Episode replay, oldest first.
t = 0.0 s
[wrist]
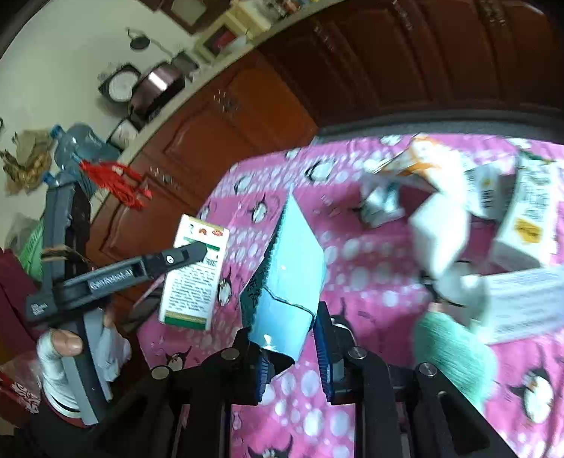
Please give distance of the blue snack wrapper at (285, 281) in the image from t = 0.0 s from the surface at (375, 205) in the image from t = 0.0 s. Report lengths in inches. approximately 5.4 in
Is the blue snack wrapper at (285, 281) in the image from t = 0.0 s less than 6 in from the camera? yes
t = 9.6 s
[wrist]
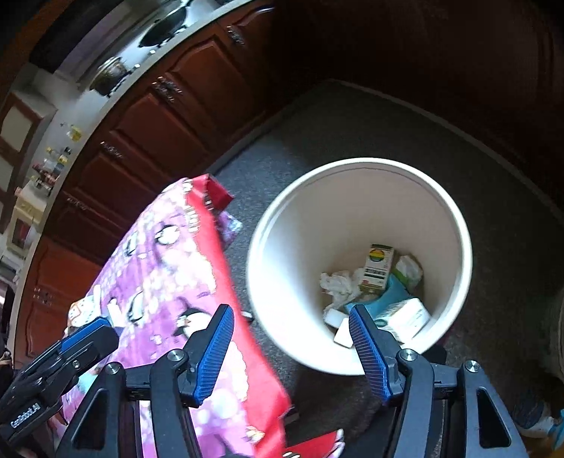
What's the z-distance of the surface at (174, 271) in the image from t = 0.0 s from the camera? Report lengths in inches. approximately 7.3 in
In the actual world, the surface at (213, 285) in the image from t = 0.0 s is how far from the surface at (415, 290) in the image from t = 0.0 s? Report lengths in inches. approximately 7.2 in
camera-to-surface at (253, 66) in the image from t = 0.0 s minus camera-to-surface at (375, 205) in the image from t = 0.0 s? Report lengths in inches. approximately 30.8 in
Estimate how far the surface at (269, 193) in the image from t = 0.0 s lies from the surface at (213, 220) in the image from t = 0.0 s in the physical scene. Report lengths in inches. approximately 5.8 in
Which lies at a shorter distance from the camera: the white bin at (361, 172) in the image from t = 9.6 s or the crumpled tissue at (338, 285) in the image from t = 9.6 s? the white bin
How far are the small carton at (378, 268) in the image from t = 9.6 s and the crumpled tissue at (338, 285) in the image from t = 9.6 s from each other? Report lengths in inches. approximately 3.5 in
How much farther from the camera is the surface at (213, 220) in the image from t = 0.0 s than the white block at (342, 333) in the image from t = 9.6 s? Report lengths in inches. 3.9 in
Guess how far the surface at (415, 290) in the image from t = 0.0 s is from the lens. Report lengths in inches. approximately 6.6 in
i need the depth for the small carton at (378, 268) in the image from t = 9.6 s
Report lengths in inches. approximately 16.8 in
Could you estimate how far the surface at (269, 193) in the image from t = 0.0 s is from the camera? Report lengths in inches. approximately 15.2 in
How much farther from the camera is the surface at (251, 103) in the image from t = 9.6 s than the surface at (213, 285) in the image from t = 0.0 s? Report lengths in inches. 37.0 in
